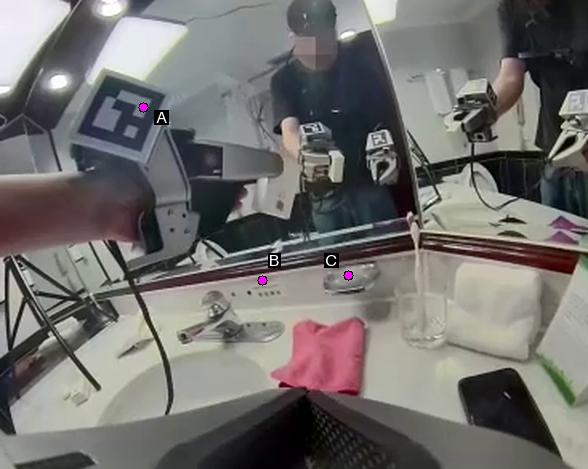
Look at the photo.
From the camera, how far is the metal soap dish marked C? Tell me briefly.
About 17.4 inches from the camera.

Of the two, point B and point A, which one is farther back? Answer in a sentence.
My answer is point B.

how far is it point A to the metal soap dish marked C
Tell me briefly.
Looks like 15.6 inches.

